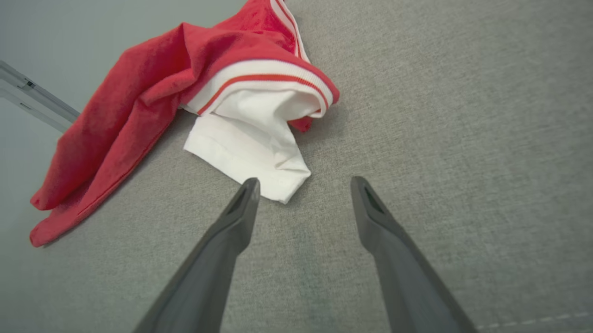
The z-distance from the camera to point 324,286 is 11.7 cm.
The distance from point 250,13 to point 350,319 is 26.3 cm.
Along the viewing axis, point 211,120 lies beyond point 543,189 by 9.7 cm.
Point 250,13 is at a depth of 22.3 cm.
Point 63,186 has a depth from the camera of 22.9 cm.
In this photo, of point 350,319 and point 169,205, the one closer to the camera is point 350,319.
